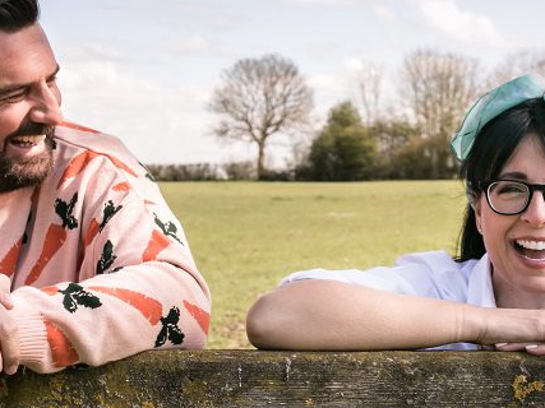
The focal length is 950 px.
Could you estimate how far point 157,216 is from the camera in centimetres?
245

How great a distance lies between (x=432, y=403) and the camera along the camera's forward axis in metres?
1.82

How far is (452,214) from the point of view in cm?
2945

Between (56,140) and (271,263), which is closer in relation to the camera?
(56,140)

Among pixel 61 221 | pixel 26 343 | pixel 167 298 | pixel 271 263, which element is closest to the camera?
pixel 26 343

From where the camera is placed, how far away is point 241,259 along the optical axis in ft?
54.6

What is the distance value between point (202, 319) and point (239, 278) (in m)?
11.9

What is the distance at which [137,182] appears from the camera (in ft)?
8.36

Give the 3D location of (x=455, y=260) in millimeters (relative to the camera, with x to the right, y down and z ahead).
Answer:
(524, 162, 2719)

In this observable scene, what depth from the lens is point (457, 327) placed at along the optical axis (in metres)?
1.97

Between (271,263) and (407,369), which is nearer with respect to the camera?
(407,369)

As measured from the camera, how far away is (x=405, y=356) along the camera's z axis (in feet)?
6.04

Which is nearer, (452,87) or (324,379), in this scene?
(324,379)

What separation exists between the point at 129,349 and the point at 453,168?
59999 mm

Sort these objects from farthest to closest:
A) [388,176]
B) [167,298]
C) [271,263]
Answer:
[388,176] → [271,263] → [167,298]

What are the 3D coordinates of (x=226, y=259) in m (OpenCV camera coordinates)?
(-0.80, 0.97, 16.63)

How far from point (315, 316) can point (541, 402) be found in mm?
472

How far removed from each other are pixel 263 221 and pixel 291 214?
9.23 feet

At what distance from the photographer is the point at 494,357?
1.83 meters

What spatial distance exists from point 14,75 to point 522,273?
4.63 ft

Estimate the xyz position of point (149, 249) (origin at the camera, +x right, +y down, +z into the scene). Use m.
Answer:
(-0.30, 0.11, 2.30)

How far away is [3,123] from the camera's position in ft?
8.15

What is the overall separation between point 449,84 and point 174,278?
66.9 m
